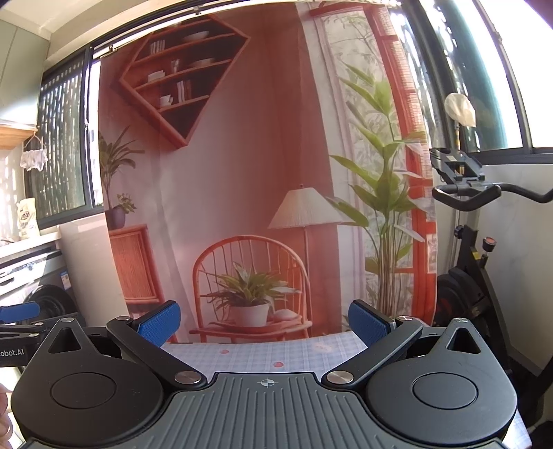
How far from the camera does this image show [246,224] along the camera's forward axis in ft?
2.740

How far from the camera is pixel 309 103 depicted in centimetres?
74.4

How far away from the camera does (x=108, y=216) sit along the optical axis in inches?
34.17

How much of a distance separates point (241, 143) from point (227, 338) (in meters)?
0.705

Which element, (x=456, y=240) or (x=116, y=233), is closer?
(x=116, y=233)

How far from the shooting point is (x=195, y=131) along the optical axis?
2.574 ft

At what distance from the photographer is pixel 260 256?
85.5 cm

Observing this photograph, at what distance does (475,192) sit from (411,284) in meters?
0.408

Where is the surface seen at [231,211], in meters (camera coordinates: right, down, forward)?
(-0.111, -0.099, 0.830)

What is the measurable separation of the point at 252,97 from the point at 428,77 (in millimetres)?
1144

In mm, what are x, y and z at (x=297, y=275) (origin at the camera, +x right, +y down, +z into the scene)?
(107, 113, 863)

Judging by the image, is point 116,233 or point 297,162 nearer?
point 297,162

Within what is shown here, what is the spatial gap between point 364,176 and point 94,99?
1674mm

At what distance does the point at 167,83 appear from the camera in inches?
29.69

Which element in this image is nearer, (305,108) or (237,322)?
(305,108)

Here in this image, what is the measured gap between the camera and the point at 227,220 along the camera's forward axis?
83.7cm

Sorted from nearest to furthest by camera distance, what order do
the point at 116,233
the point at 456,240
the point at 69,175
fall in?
the point at 116,233 < the point at 456,240 < the point at 69,175

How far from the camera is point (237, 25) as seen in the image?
2.265ft

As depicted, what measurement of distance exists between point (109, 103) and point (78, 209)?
2.794 feet

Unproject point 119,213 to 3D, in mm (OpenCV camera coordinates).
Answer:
(-550, -107, 860)

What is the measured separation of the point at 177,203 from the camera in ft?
2.749

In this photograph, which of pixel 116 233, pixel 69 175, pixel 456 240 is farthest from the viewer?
pixel 69 175

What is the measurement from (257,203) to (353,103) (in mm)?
470
